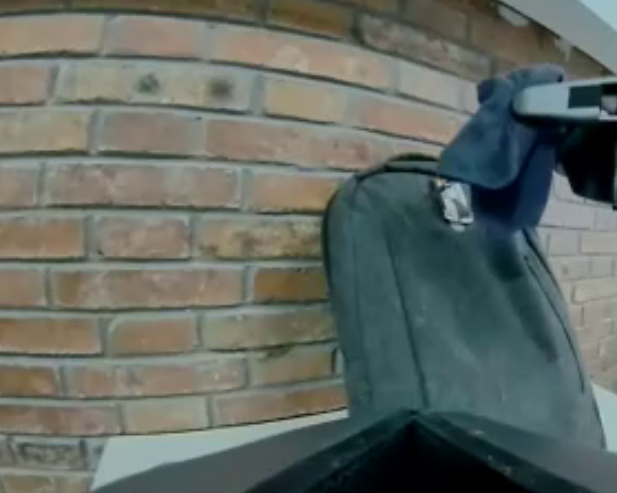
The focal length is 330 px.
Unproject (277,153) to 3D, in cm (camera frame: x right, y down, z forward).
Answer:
(-4.1, -11.5, 41.8)

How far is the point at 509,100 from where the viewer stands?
9.37 inches

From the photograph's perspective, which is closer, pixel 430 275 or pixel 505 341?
pixel 505 341

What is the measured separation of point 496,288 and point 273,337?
0.290 meters

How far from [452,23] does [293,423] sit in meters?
0.657

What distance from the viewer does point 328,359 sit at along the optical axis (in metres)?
0.468

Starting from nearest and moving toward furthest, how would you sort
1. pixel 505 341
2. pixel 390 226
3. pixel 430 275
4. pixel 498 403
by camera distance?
pixel 498 403 → pixel 505 341 → pixel 430 275 → pixel 390 226

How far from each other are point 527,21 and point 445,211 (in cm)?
45.2

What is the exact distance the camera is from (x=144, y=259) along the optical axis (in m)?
0.403

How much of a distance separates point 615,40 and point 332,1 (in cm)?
50.2

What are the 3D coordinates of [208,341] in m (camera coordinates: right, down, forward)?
(-0.130, 0.119, 0.430)

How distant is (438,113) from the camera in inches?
17.85

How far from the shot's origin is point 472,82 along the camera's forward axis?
1.499 feet

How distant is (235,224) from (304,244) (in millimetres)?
89

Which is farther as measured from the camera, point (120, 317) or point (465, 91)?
point (465, 91)

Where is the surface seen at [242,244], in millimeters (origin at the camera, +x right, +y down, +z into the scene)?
(-82, -3, 424)

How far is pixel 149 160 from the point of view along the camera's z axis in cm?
38.9

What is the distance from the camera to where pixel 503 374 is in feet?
0.785

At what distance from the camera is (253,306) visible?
1.431 feet

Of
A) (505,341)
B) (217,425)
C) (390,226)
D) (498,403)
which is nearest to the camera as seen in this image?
(498,403)

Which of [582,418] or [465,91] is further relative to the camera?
[465,91]

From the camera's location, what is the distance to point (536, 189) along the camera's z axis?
230 millimetres

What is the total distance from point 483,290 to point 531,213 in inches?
3.91
